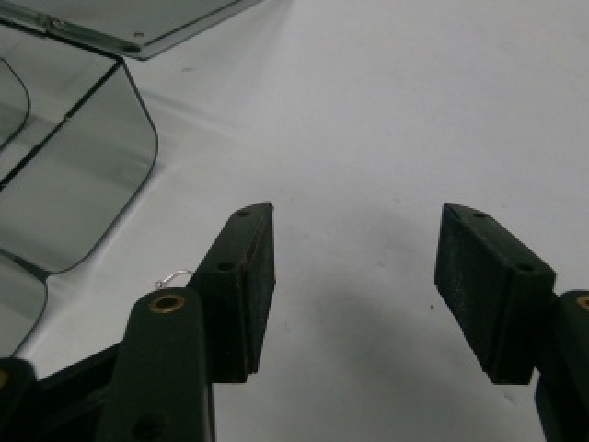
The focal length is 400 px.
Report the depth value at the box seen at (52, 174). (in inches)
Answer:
Around 6.2 inches.
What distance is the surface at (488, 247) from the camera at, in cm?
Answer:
Around 7.3 centimetres.
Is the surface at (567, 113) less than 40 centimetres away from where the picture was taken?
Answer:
Yep.
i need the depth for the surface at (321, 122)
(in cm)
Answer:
Around 16.5 centimetres.
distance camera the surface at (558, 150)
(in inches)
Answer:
Around 6.1 inches.
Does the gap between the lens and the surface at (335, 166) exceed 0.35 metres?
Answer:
Nope.
